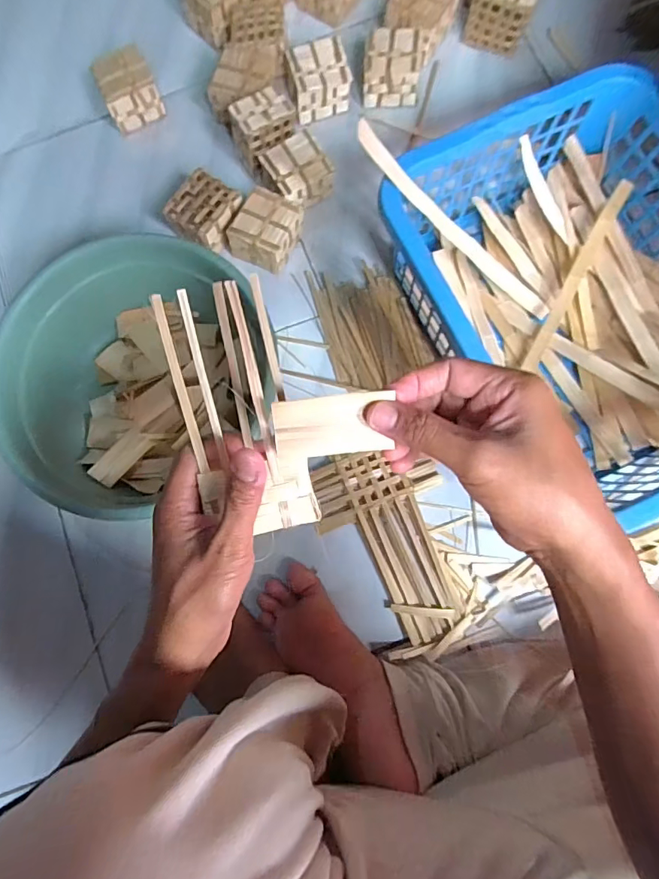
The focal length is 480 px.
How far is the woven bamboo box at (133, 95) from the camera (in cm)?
64.1
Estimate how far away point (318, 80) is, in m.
0.60
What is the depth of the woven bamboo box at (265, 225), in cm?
59.6
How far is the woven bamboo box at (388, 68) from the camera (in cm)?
62.7
